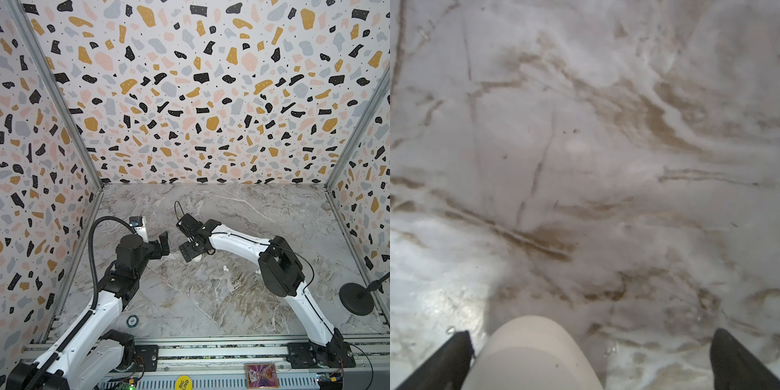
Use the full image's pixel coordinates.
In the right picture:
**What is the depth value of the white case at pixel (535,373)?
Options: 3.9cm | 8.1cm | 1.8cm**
8.1cm

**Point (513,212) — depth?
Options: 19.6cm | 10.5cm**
10.5cm

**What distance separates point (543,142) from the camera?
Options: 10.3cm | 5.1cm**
10.3cm

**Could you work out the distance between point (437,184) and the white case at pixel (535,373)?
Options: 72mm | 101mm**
72mm

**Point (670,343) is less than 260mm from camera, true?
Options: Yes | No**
Yes

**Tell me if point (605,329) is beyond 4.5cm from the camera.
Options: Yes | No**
Yes

